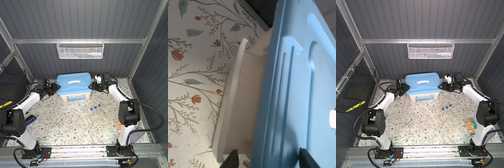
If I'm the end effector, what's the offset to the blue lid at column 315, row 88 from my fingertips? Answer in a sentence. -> Getting the fingertips onto the blue lid at column 315, row 88 requires moving 5.8 centimeters to the right, 3.1 centimeters up and 5.9 centimeters forward.
